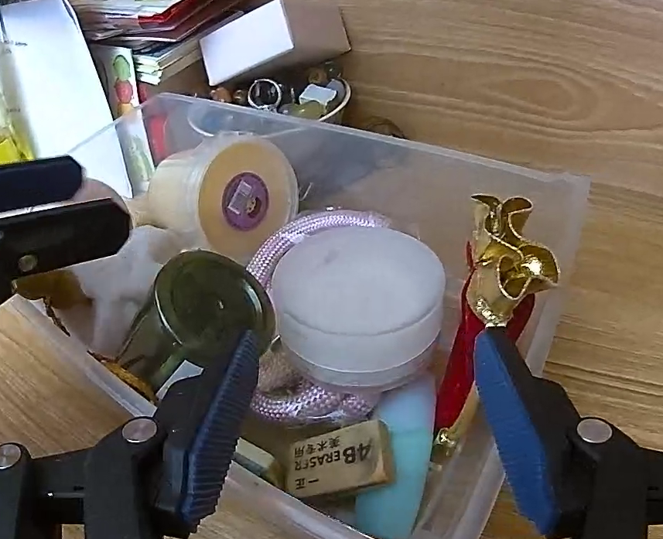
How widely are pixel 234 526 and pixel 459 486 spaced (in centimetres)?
8.9

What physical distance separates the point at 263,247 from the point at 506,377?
161 millimetres

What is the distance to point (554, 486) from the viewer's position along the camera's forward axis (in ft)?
0.22

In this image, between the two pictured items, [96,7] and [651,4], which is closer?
[651,4]

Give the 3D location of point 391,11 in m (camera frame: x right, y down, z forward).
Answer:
(0.039, -0.171, 0.284)

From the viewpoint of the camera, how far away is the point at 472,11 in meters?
0.26

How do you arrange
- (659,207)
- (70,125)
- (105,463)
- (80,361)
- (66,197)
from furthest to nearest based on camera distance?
(70,125) > (659,207) > (66,197) > (80,361) > (105,463)

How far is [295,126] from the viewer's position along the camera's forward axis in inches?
9.24

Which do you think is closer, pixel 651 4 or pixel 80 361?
pixel 80 361

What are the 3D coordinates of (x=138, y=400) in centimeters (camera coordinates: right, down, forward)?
(-5.5, 3.8, 12.5)

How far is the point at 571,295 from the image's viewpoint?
9.18 inches

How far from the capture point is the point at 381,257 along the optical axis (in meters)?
0.18

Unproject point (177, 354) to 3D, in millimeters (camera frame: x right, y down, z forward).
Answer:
(-44, 25, 131)

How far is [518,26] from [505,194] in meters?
0.14

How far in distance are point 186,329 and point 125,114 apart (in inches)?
7.70

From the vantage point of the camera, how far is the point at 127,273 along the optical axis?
0.19m

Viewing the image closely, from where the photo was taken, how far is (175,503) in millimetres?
67

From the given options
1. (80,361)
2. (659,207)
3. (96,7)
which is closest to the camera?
(80,361)

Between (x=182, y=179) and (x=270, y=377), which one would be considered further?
(x=182, y=179)

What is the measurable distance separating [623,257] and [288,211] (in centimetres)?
19.7

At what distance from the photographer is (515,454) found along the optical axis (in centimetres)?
8.3

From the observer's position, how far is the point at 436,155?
0.20 metres

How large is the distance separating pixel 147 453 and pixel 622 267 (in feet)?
0.86
